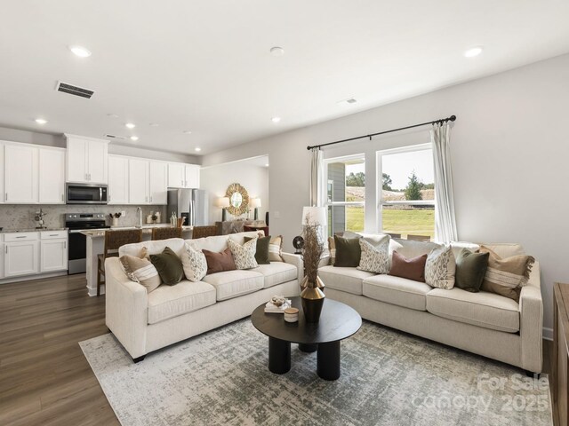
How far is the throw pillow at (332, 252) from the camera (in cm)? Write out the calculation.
Edge pixels: (331, 236), (333, 265)
Real span ≈ 40.7 cm
Apparent span = √((333 − 331)² + (265 − 236)²) = 29 px
Focal length ≈ 280 px
Depth = focal length × real span / apparent span = 280 × 40.7 / 29 = 393.0 cm
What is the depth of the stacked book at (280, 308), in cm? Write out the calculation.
Edge pixels: (264, 309), (291, 305)
Real span ≈ 24.0 cm
Apparent span = √((291 − 264)² + (309 − 305)²) = 27 px
Depth = focal length × real span / apparent span = 280 × 24.0 / 27 = 248.9 cm
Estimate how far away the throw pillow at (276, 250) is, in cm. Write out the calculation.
Edge pixels: (275, 236), (276, 261)
Real span ≈ 37.6 cm
Apparent span = √((276 − 275)² + (261 − 236)²) = 25 px
Depth = focal length × real span / apparent span = 280 × 37.6 / 25 = 421.1 cm
